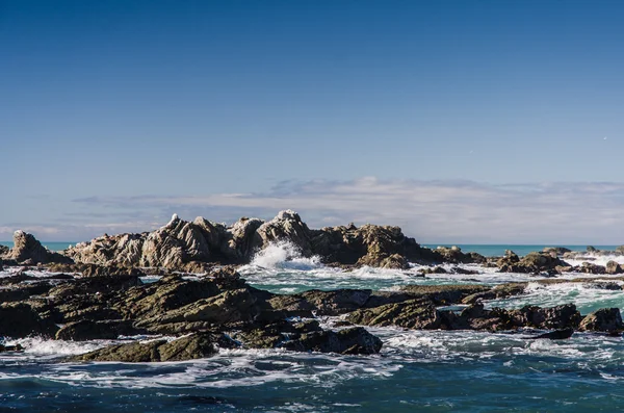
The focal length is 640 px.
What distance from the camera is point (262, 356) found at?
73.3 feet

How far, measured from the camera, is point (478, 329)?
29.0 m

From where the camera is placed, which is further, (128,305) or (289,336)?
(128,305)

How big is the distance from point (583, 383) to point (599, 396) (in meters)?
1.57

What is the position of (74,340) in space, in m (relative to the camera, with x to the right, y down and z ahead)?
(-9.41, 5.31, 25.23)

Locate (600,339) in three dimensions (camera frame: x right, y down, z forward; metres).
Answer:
(11.88, 5.48, 26.22)

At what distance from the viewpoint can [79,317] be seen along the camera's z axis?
29.6 m

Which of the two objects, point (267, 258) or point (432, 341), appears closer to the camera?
point (432, 341)

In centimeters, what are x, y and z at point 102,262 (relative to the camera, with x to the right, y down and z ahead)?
(-2529, 678, 7688)

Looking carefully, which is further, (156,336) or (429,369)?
(156,336)

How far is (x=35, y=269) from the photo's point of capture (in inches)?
2594

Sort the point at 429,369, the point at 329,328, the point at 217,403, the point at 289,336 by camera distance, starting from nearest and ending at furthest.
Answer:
the point at 217,403 → the point at 429,369 → the point at 289,336 → the point at 329,328

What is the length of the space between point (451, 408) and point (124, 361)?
434 inches

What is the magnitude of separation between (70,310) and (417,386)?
1925 centimetres

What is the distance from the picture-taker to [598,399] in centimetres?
1678

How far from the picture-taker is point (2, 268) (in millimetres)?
65688

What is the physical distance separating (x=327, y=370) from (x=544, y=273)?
48.0 metres

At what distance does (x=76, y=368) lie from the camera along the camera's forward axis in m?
20.2

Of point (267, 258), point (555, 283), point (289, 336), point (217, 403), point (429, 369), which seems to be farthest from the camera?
point (267, 258)

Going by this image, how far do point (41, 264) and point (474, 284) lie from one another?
48.5 m

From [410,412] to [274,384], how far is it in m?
4.36

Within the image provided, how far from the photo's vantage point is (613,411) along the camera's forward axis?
51.8 feet

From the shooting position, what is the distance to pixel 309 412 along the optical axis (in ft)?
50.6
